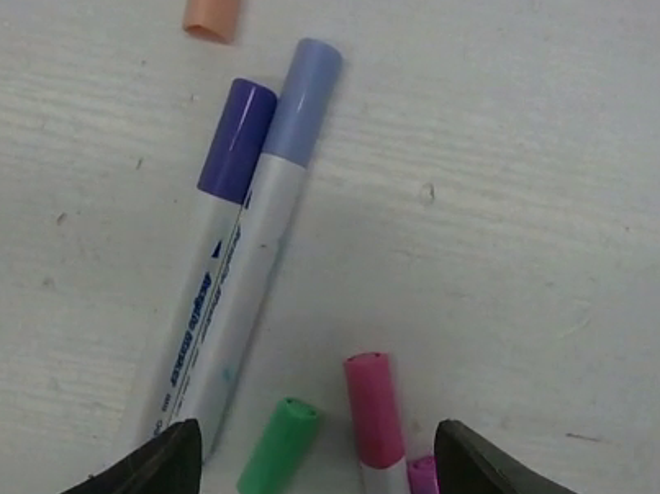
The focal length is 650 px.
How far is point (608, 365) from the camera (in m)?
0.183
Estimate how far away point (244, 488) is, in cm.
18.3
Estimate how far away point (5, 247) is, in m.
0.179
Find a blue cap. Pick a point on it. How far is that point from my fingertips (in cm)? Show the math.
Where the fingertips would meet: pixel (316, 410), depth ≈ 14.9 cm
Blue cap: pixel (246, 118), depth ≈ 16.5 cm
Ahead = object depth − fingertip depth = 16.5 − 14.9 = 1.6 cm
Right of the fingertips ≈ -1.8 cm
Down from the fingertips ≈ -7.3 cm
Straight-line distance = √(ahead² + right² + down²) = √(1.6² + (-1.8)² + (-7.3)²) = 7.7 cm
